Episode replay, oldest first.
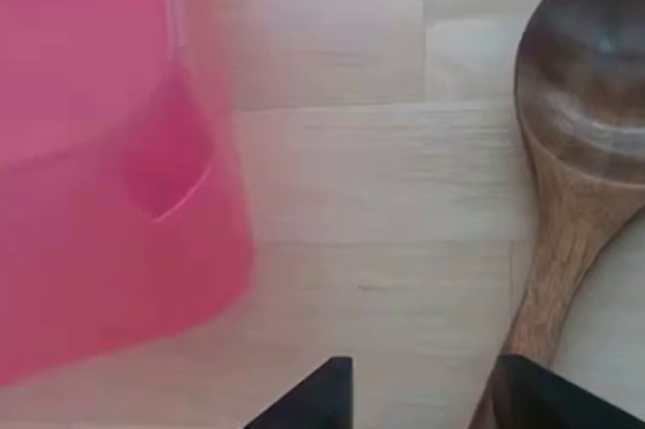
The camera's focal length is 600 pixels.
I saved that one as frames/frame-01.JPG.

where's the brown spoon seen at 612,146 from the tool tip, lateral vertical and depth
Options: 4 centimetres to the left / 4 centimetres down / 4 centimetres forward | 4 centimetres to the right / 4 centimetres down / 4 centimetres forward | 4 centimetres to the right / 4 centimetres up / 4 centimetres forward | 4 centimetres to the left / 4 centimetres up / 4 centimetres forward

4 centimetres to the right / 4 centimetres up / 4 centimetres forward

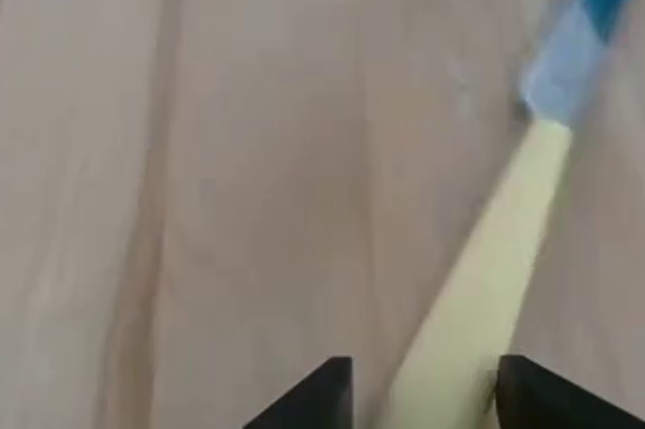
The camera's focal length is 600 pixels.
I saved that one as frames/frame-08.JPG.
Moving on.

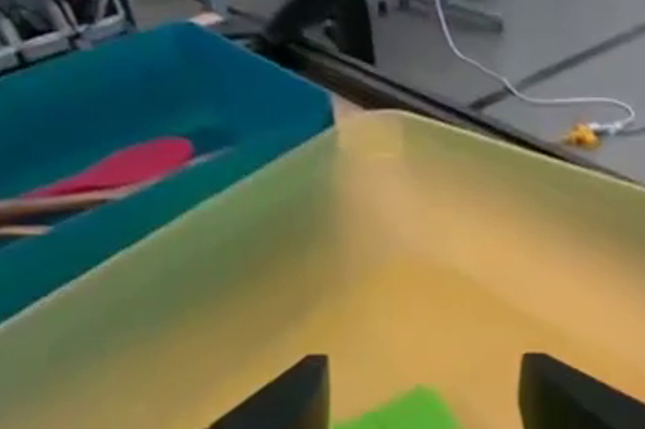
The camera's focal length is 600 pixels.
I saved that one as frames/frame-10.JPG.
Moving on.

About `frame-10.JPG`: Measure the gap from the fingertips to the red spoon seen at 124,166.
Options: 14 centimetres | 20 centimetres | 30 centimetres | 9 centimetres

30 centimetres

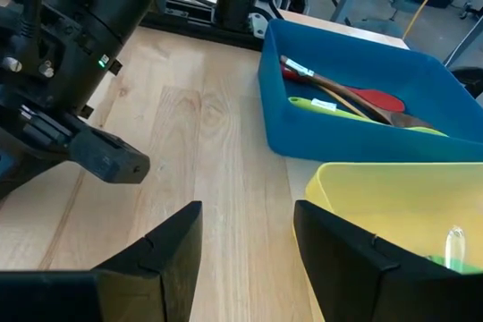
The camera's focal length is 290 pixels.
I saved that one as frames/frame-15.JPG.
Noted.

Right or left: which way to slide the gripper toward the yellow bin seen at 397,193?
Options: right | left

right

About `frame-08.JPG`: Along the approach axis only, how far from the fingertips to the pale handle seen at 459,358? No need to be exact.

1 centimetre.

